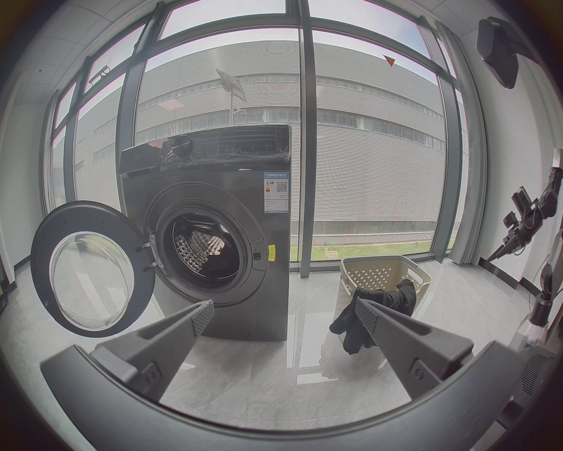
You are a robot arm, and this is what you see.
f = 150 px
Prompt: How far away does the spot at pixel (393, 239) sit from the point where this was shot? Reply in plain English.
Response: 115.7 cm, roughly.

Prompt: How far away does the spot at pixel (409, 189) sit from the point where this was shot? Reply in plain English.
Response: 102.2 cm, roughly.

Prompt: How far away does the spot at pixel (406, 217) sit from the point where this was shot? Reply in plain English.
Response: 109.6 cm, roughly.

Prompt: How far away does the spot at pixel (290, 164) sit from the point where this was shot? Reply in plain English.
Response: 38.0 cm, roughly.

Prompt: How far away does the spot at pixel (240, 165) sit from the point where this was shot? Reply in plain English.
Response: 36.9 cm, roughly.

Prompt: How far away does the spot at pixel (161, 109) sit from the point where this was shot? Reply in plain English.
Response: 82.7 cm, roughly.

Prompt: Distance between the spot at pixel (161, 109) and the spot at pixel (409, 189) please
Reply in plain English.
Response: About 213.0 cm, straight-line.

